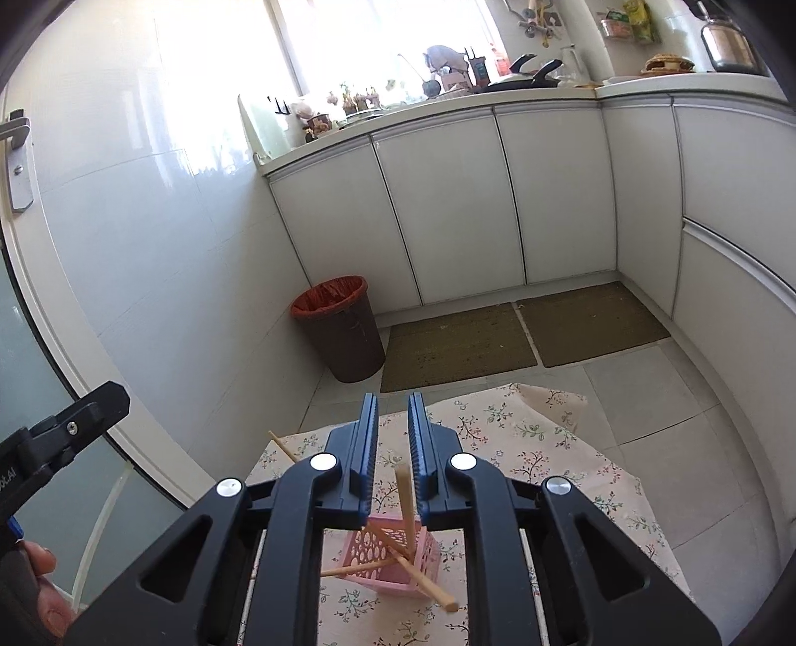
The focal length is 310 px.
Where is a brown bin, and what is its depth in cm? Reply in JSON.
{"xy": [333, 312], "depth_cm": 87.4}
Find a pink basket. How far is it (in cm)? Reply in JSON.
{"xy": [363, 548], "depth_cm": 25.1}
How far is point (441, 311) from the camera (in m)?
1.189
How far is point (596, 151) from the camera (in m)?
0.733
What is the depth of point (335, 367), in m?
1.024
